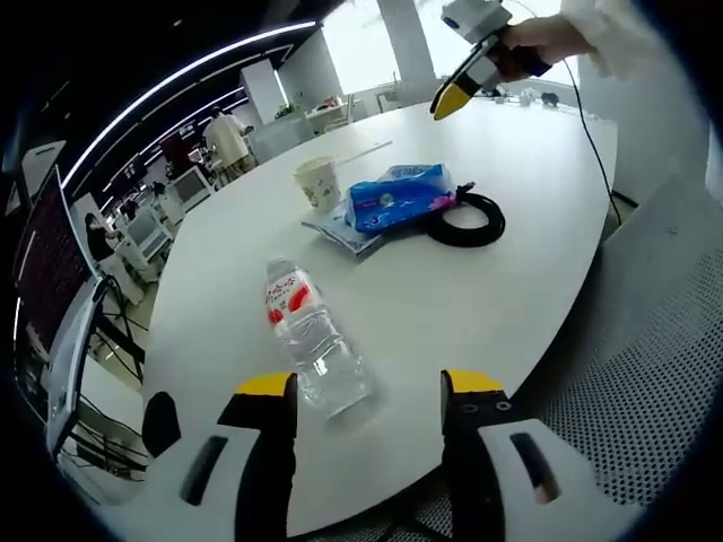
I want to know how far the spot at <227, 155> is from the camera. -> 2.139 meters.
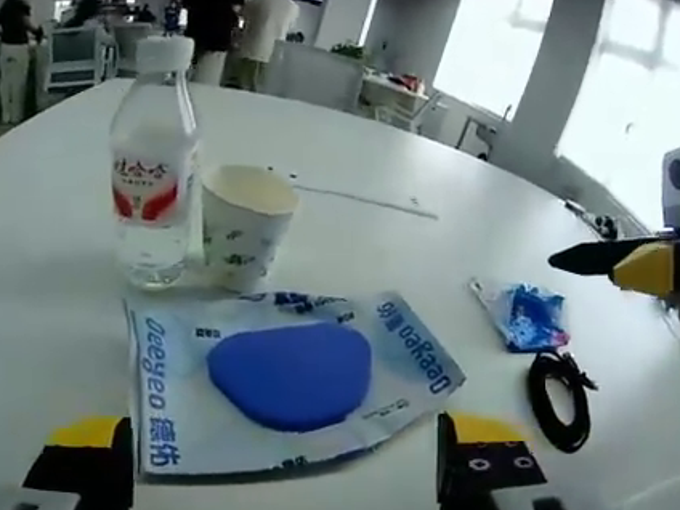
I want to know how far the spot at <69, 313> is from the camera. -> 0.177 meters.
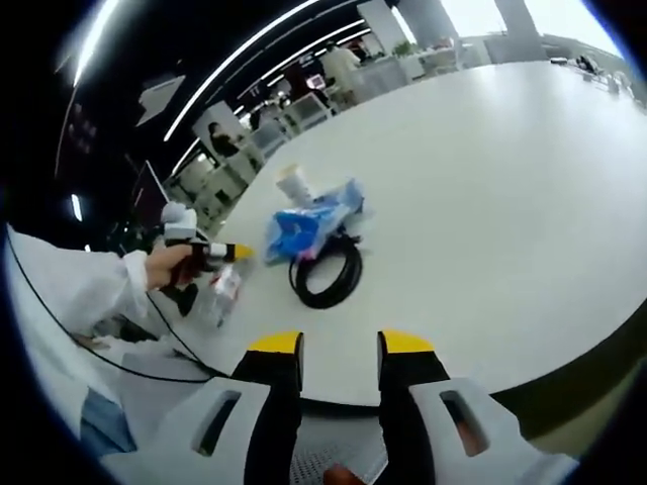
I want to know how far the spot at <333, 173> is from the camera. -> 0.505 meters.
